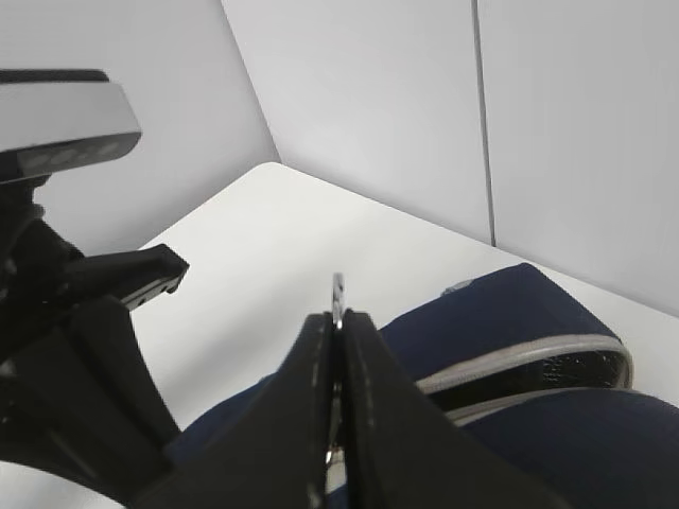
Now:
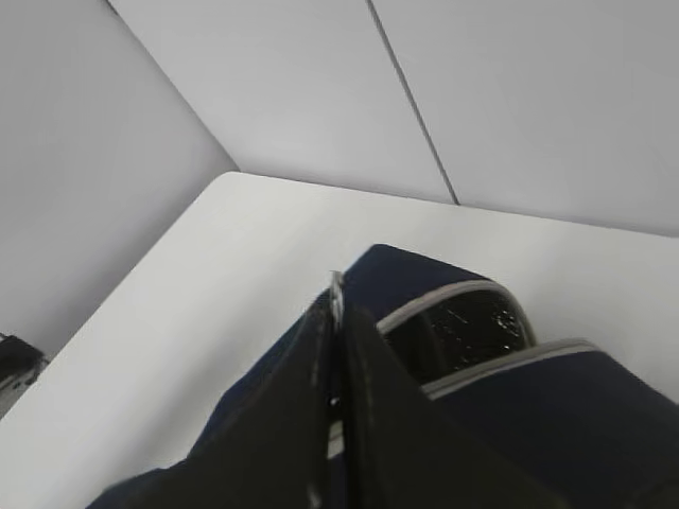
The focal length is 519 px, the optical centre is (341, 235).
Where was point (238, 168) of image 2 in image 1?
[280, 160]
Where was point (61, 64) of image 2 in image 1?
[153, 23]
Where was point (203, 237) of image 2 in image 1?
[236, 215]
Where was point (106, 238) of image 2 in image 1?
[144, 193]
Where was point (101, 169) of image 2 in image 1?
[158, 128]
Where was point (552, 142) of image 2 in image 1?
[603, 213]
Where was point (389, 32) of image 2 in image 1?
[487, 82]
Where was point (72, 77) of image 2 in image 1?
[159, 38]
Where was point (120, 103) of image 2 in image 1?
[193, 73]
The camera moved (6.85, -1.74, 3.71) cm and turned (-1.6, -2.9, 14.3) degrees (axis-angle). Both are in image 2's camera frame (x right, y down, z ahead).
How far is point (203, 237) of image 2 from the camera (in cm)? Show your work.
Match in image 1: (236, 215)
Lens distortion: small
Without the rotation = (236, 215) rotated by (1.6, 2.9, -14.3) degrees = (259, 224)
Disparity in x = 259 - 203 = 56 px
Pixels from centre = 259 - 341 = -82 px
Depth = (focal length * move right - pixels from centre * move ahead) / disparity = (519 * 6.85 - (-82) * 3.71) / 56 = (3555.15 - (-304.22)) / 56 = 3859.37 / 56 = 68.9 cm
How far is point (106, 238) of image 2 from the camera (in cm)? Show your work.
Match in image 1: (144, 193)
Lens distortion: small
Without the rotation = (144, 193) rotated by (1.6, 2.9, -14.3) degrees = (167, 225)
Disparity in x = 167 - 106 = 61 px
Pixels from centre = 167 - 341 = -174 px
Depth = (focal length * move right - pixels from centre * move ahead) / disparity = (519 * 6.85 - (-174) * 3.71) / 61 = (3555.15 - (-645.54)) / 61 = 4200.69 / 61 = 68.9 cm
